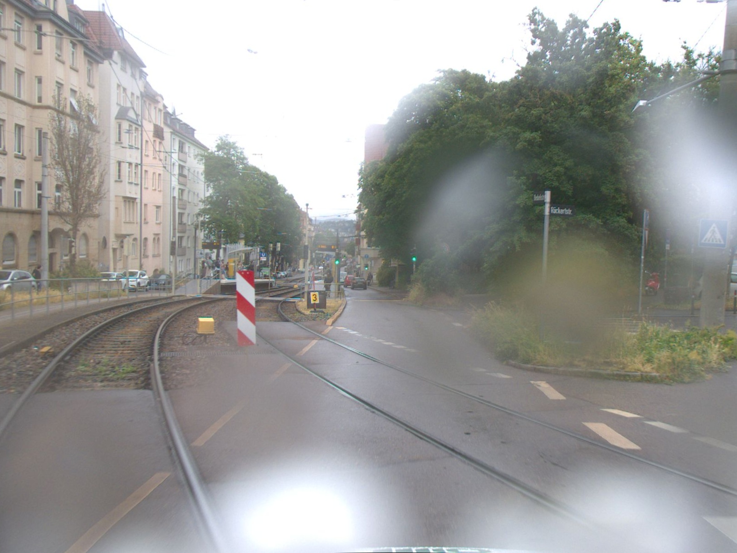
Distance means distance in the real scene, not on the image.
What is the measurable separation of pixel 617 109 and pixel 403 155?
23276mm

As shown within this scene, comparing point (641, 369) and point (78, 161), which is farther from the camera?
point (78, 161)

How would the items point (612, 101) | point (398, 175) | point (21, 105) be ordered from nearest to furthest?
1. point (612, 101)
2. point (21, 105)
3. point (398, 175)

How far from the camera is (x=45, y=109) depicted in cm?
4983

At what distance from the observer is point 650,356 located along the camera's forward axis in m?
12.1

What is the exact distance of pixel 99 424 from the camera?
22.0ft

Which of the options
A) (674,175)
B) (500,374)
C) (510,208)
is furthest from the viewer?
(674,175)

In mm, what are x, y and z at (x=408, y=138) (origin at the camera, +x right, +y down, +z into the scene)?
(2802, -9129, 51730)

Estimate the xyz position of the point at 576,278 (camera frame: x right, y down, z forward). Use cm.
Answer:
(889, 6, 3147)

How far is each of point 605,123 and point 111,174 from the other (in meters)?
47.5

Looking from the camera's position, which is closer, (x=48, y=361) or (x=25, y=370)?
(x=25, y=370)

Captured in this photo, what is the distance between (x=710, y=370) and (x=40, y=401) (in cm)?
990

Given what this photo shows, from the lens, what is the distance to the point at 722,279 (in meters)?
36.9

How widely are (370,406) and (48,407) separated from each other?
3.22 metres

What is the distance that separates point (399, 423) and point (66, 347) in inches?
328

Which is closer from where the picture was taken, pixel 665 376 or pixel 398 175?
pixel 665 376

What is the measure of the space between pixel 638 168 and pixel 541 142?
4.06m

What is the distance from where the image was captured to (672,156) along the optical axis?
38.5 meters

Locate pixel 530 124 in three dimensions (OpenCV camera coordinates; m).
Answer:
(6.63, -5.90, 30.13)

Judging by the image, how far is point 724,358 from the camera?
13730mm

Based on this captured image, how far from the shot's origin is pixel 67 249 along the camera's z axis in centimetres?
5660

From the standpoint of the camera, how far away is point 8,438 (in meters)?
6.26

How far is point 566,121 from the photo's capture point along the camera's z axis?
30.1 m
